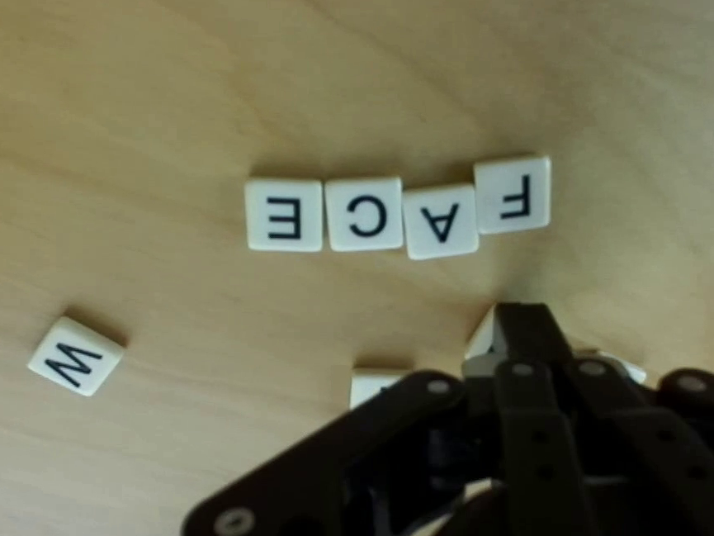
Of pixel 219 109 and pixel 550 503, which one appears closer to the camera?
pixel 550 503

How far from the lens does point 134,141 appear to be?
0.147 m

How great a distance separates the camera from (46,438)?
0.190 m

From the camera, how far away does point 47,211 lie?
155mm

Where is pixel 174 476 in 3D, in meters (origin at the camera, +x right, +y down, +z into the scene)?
(-0.057, 0.066, 0.199)

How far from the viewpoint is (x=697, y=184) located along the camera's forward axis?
153 mm

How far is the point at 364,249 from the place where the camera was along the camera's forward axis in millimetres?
161

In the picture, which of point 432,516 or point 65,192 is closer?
point 432,516

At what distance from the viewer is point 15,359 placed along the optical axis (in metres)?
0.176

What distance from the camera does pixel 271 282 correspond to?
0.166 meters

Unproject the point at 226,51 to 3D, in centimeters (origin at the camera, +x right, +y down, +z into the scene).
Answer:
(-2.8, -4.8, 13.8)

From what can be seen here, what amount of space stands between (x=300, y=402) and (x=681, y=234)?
120 millimetres

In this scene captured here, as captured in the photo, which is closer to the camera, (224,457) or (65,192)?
(65,192)

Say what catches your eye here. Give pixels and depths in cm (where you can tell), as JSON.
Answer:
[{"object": "half-hidden tile", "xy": [481, 342]}, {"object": "bench", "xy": [215, 68], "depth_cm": 13.9}, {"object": "loose tile", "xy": [76, 357], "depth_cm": 17.2}]

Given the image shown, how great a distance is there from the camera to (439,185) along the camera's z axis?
151mm
